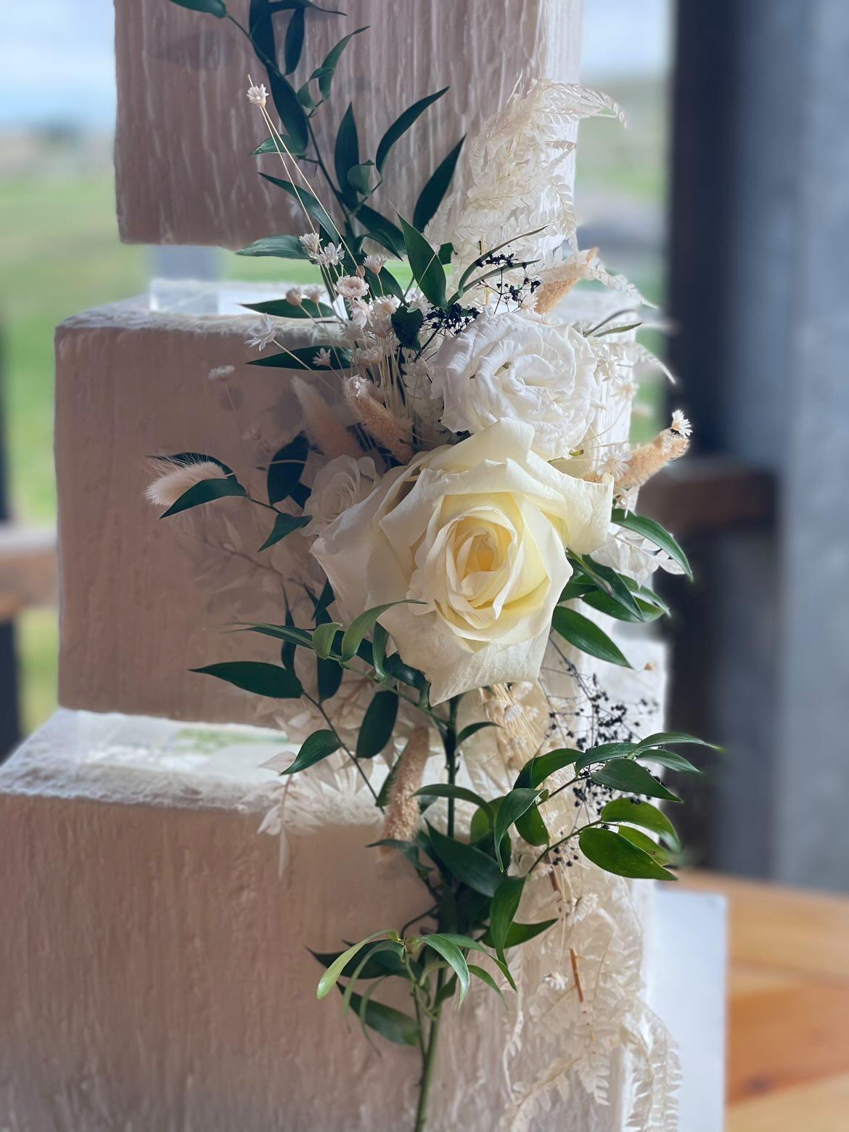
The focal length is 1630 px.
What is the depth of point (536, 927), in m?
0.598
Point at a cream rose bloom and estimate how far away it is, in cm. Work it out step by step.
Position in the image: (466, 556)
Endpoints: (347, 620), (609, 483)
Size in the image = sqrt((609 - 347)^2 + (620 - 483)^2) = 296 px
Physical size: about 9.4 cm
Depth = focal length * physical size / size in the image = 1630 * 9.4 / 296 = 51.8 cm
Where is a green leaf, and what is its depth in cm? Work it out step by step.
Position in the image: (256, 678)
Endpoints: (190, 669), (302, 689)
Size in the image = sqrt((302 - 190)^2 + (689 - 669)^2) = 114 px
Physical size: about 4.2 cm
Depth = focal length * physical size / size in the image = 1630 * 4.2 / 114 = 60.1 cm
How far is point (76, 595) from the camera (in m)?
0.654
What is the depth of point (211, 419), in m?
0.631
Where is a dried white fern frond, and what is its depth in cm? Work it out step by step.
Position in the image: (519, 175)
Endpoints: (461, 263), (578, 86)
Size in the image = sqrt((578 - 461)^2 + (263 - 86)^2) = 212 px
Physical size: about 7.3 cm
Depth = focal length * physical size / size in the image = 1630 * 7.3 / 212 = 56.1 cm
